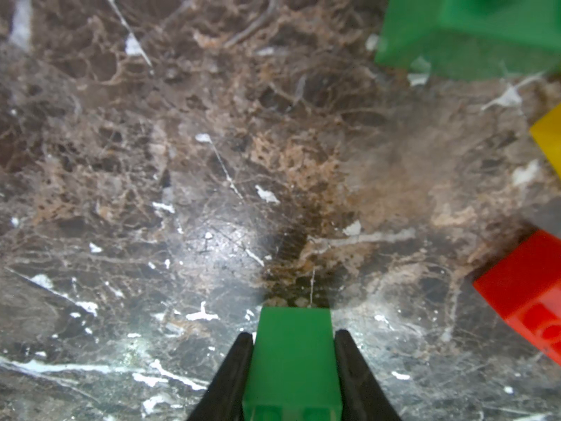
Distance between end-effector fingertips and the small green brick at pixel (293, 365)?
11 mm

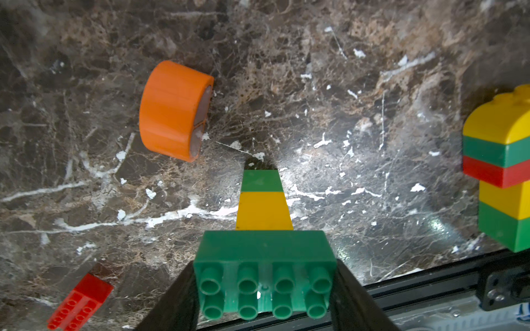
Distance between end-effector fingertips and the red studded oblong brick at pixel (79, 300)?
227 mm

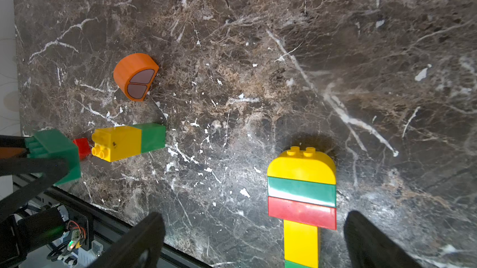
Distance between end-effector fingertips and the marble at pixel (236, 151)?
146 mm

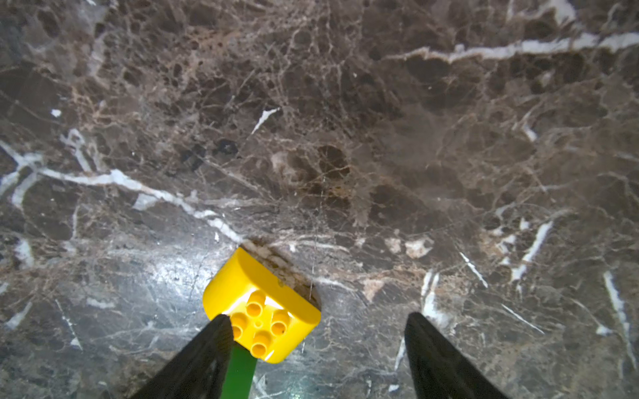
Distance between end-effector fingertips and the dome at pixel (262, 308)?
35 mm

